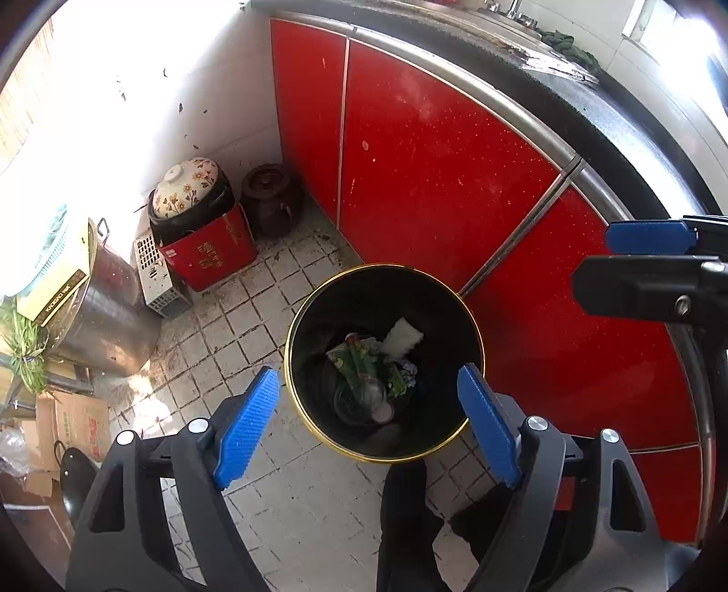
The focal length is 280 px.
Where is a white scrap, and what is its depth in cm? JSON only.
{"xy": [403, 337], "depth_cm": 47.0}
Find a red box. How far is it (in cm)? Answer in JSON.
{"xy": [209, 254], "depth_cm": 73.1}
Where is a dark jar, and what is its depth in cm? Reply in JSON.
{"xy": [271, 201], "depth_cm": 78.6}
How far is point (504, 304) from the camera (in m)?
0.39
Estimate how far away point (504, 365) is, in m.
0.45
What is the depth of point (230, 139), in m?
0.72
